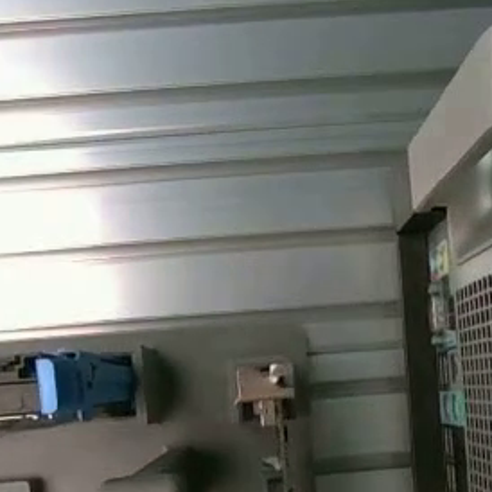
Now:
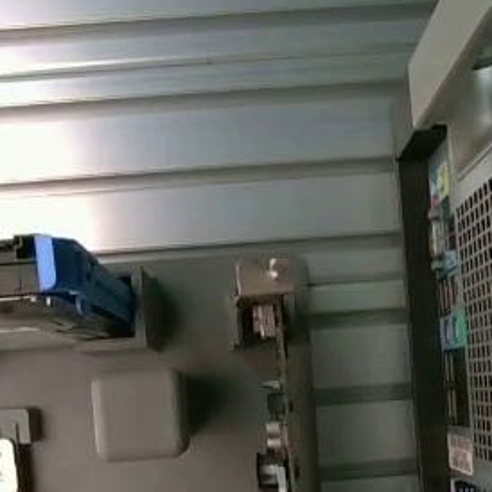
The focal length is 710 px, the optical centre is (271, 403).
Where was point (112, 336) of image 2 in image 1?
[112, 415]
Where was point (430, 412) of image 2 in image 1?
[429, 481]
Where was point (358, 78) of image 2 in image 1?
[358, 148]
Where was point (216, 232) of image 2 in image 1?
[217, 302]
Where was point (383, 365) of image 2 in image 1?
[382, 434]
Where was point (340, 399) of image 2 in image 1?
[339, 468]
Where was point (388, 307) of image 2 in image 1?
[387, 377]
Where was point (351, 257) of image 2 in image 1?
[351, 327]
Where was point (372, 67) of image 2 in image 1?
[373, 137]
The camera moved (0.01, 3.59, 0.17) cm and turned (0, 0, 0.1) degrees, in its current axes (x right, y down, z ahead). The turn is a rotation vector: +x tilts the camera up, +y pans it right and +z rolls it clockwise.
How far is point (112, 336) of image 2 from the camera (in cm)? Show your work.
Same point in image 1: (112, 415)
Lens distortion: small
Corrected for the turn = (112, 415) rotated by (0, 0, -0.1) degrees = (112, 415)
Disparity in y = 415 − 336 = 79 px
Pixels from centre = 415 − 403 = 12 px
Depth = (focal length × move down − pixels from centre × move ahead) ÷ disparity = (710 × 3.59 − 12 × 0.17) ÷ 79 = (2548.9 − 2.04) ÷ 79 = 2546.86 ÷ 79 = 32.2 cm
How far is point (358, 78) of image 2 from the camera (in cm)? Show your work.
Same point in image 1: (358, 148)
Lens distortion: small
Corrected for the turn = (358, 148) rotated by (0, 0, -0.1) degrees = (358, 148)
Disparity in y = 148 − 78 = 70 px
Pixels from centre = 148 − 403 = -255 px
Depth = (focal length × move down − pixels from centre × move ahead) ÷ disparity = (710 × 3.59 − (-255) × 0.17) ÷ 70 = (2548.9 − (-43.35)) ÷ 70 = 2592.25 ÷ 70 = 37.0 cm
